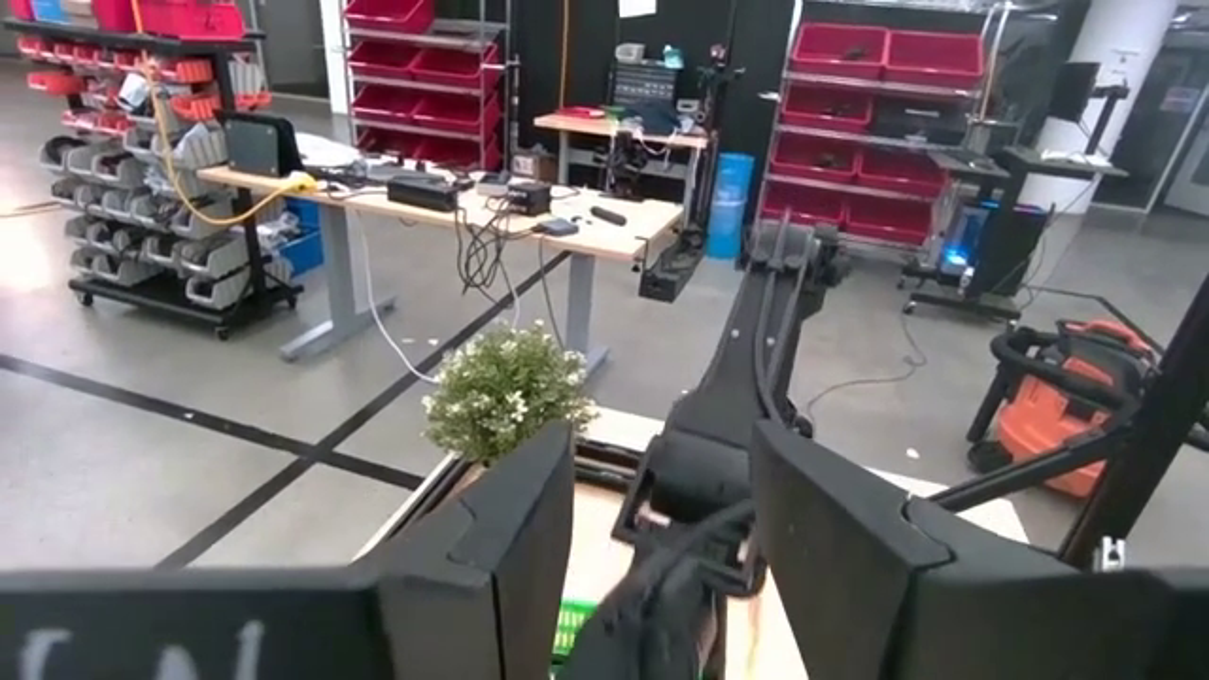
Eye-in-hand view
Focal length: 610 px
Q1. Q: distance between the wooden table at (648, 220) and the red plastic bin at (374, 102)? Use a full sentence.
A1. Going straight from the wooden table at (648, 220) to the red plastic bin at (374, 102) covers 392.7 cm.

